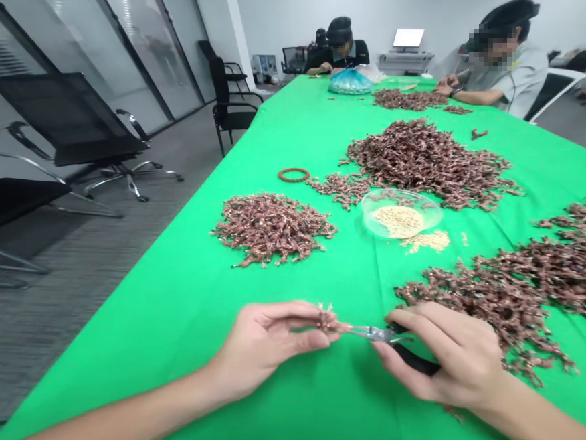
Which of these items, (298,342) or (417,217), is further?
(417,217)

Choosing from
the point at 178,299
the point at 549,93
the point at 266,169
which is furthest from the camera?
the point at 549,93

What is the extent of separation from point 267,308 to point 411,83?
1.94m

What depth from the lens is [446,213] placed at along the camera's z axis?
0.43m

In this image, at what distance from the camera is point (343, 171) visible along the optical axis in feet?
1.89

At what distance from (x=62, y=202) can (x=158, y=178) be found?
64.6cm

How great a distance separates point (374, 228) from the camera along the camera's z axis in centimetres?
40.0

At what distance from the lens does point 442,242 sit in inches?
14.28

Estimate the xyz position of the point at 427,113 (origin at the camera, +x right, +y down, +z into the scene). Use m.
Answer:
(0.658, -0.687, 0.986)

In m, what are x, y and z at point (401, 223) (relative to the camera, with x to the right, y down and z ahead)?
(0.211, 0.009, 0.388)

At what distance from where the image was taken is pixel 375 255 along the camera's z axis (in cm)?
35.0

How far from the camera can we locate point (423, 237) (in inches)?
14.60

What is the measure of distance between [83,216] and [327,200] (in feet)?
6.44

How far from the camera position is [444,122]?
35.12 inches

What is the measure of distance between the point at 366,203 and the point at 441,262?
212mm

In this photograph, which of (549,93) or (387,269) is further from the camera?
(549,93)

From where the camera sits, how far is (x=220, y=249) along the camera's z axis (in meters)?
0.38

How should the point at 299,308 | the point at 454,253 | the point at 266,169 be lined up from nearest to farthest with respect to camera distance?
the point at 299,308 → the point at 454,253 → the point at 266,169

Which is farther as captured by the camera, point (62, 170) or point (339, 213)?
point (62, 170)

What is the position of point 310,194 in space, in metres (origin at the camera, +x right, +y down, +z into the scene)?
(0.044, -0.080, 0.498)

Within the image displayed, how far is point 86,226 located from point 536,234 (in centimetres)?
226.7

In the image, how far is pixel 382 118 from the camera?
3.122 feet

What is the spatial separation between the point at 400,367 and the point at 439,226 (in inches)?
13.58
